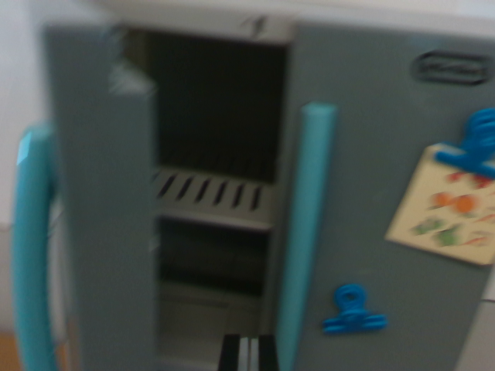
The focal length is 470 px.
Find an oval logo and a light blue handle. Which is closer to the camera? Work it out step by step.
Oval logo: at (451, 67), depth ≈ 29.5 cm
Light blue handle: at (33, 255), depth ≈ 24.6 cm
Depths: 24.6 < 29.5
Closer to the camera: light blue handle
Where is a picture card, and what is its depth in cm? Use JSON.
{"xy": [449, 209], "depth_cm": 32.4}
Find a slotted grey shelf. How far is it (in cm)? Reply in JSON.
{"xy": [212, 197], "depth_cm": 45.9}
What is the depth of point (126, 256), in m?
0.252
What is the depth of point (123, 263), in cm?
25.4
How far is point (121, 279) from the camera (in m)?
0.258
